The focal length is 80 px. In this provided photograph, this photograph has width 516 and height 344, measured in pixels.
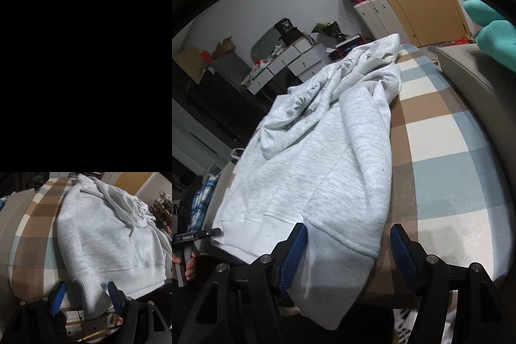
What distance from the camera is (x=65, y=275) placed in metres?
0.112

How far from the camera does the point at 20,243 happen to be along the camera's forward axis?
10.2cm

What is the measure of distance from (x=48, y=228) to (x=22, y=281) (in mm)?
98

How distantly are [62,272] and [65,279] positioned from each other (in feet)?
0.036

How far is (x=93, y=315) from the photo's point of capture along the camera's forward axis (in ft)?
0.276

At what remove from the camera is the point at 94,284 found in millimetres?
98

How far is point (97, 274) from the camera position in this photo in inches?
4.35

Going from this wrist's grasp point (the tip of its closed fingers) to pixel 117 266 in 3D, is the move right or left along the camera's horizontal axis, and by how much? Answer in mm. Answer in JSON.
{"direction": "right", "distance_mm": 47}

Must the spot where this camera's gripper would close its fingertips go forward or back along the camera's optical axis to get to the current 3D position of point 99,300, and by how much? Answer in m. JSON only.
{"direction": "back", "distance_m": 0.036}

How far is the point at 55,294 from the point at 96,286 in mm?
51

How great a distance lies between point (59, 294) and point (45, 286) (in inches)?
1.19

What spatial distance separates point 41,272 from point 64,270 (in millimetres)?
36

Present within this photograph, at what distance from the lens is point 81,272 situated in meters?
0.093

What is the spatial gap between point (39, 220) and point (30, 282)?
11.3cm

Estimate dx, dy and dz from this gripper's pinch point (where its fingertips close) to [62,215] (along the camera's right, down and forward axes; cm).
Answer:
(-4.4, -12.1, 0.0)

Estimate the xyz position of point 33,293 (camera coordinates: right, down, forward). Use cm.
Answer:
(-7.5, 4.8, 8.8)

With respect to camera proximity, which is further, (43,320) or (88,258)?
(88,258)

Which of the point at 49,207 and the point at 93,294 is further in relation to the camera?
the point at 49,207

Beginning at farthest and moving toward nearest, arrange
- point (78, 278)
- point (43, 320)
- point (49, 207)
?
point (49, 207)
point (78, 278)
point (43, 320)

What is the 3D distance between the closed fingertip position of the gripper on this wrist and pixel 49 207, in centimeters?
17.6

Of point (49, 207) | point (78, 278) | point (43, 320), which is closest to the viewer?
point (43, 320)

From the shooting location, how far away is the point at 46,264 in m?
0.108

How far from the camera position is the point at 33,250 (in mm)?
107

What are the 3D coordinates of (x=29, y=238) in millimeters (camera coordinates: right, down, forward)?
(-96, -35, 110)

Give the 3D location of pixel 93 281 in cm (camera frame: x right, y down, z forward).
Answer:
(0.9, 2.9, 9.8)

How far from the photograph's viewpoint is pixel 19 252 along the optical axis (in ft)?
0.322
